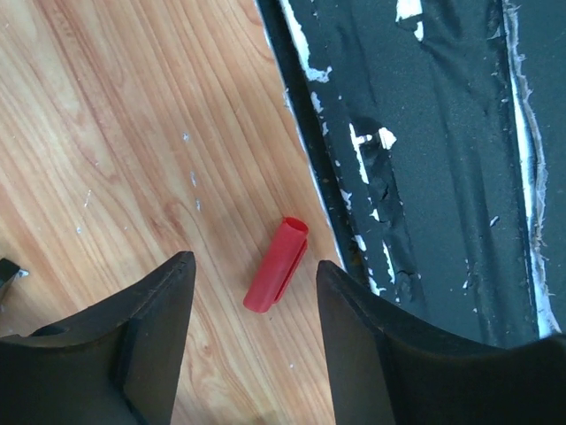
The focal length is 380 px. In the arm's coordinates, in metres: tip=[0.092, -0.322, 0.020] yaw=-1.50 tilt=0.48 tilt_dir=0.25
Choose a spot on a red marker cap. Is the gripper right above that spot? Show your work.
Red marker cap: at (281, 258)
Where the gripper would land: (256, 252)
Gap right in the picture ~ 0.010 m
Gap up in the picture ~ 0.002 m
Picture right, in the arm's axes = (cos(yaw), sin(yaw)) = (cos(-1.50), sin(-1.50)) = (0.071, -0.997)
Picture up, in the arm's axes = (-sin(yaw), cos(yaw)) = (0.997, 0.071)
Move = gap right * picture right + gap up * picture up = 0.010 * (0.071, -0.997) + 0.002 * (0.997, 0.071) = (0.003, -0.010) m
New position = tip + move = (0.092, -0.322) + (0.003, -0.010) = (0.095, -0.332) m
Distance to move = sqrt(0.003**2 + (-0.010)**2) = 0.010 m
Lined up (within 0.02 m)? 0.010 < 0.02, so yes
